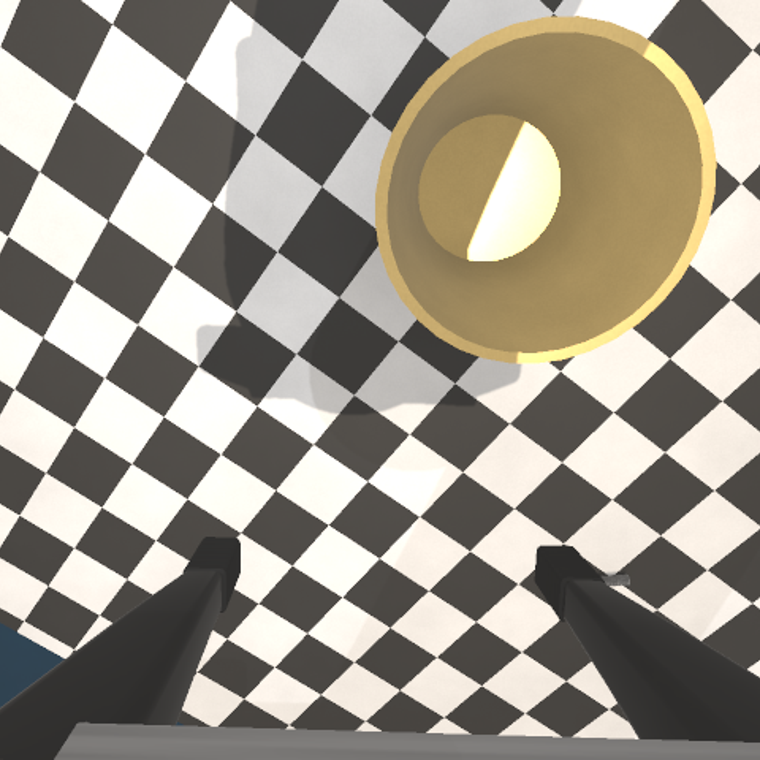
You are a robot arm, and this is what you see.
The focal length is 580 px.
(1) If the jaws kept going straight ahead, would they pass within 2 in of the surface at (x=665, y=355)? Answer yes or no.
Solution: No
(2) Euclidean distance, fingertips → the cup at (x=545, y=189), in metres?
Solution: I estimate 0.145 m.
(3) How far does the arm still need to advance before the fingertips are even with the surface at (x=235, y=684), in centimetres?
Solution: Something like 15.4 cm.
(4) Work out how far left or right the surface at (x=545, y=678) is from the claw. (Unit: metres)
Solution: 0.091 m right, more or less.
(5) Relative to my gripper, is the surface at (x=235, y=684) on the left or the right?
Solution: From what I can see, left.
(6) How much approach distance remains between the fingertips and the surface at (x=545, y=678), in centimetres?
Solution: The surface at (x=545, y=678): 14.3 cm.
